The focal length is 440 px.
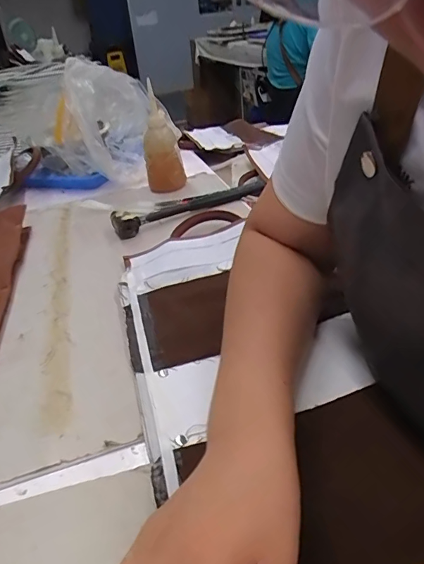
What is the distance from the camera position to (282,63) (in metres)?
1.970

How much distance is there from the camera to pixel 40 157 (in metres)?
0.796

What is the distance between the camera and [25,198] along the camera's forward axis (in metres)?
0.777

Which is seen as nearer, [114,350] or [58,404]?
[58,404]

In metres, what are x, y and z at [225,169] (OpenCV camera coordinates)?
(0.026, -0.224, 0.880)

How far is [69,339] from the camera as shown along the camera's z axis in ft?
1.474

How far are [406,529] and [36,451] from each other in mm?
261

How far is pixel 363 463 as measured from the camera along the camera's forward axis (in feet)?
1.004

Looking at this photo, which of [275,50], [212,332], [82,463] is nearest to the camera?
[82,463]

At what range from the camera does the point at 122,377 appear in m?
0.394

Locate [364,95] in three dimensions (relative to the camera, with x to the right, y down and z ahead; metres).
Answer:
(0.087, -0.106, 0.252)

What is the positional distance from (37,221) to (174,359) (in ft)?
1.449

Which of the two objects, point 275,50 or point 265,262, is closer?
point 265,262

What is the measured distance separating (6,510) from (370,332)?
273mm

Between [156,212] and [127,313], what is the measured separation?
0.759 ft

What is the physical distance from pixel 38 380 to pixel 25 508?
0.410 feet

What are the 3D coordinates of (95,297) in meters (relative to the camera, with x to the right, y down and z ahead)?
(-0.136, 0.018, 0.516)

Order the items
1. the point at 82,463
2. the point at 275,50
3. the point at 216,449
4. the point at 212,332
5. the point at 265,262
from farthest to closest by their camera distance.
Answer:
the point at 275,50
the point at 212,332
the point at 265,262
the point at 82,463
the point at 216,449

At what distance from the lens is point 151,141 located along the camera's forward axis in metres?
0.729

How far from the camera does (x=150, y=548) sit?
0.208 m

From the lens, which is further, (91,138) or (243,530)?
(91,138)

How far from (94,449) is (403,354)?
0.228 m

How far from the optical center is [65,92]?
0.752 meters
